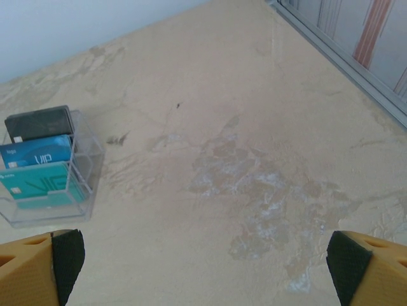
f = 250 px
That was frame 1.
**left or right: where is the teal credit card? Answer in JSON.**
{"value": "left"}

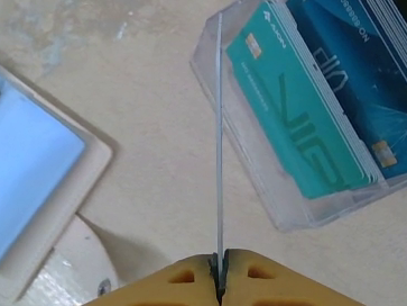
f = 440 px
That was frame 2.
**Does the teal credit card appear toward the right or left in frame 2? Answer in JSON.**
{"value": "right"}

